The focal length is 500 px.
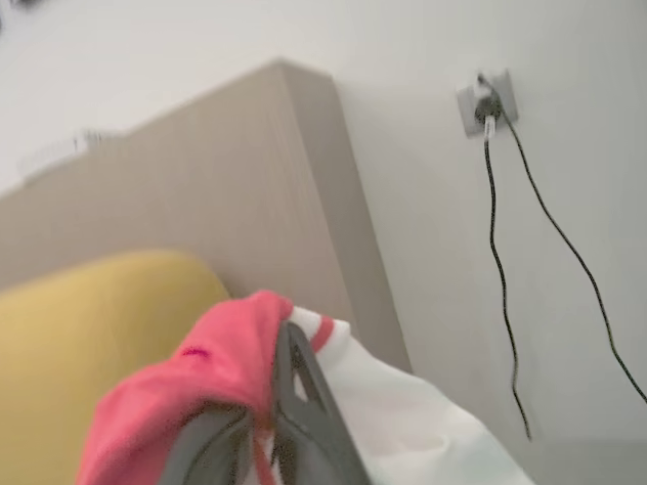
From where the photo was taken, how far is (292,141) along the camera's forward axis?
2.550ft

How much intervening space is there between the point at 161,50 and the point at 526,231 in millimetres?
857

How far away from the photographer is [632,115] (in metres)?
0.865

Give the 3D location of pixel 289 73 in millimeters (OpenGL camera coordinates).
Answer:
(-54, 252, -781)

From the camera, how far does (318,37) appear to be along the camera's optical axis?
3.335 feet

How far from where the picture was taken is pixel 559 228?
36.14 inches

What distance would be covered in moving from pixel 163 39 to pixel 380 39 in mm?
491

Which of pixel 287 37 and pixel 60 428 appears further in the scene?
pixel 287 37

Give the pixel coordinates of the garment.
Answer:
[180, 393]

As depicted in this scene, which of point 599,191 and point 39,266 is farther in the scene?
point 39,266

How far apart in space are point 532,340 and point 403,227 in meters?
0.314

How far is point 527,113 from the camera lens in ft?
2.995

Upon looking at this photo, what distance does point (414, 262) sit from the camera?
1007 mm

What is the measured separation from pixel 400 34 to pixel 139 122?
613 millimetres

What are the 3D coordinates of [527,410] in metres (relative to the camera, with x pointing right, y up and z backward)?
(0.388, -0.322, -0.970)

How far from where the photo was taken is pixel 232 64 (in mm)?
1085

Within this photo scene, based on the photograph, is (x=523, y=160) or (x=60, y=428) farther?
(x=523, y=160)

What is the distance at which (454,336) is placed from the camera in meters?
0.999
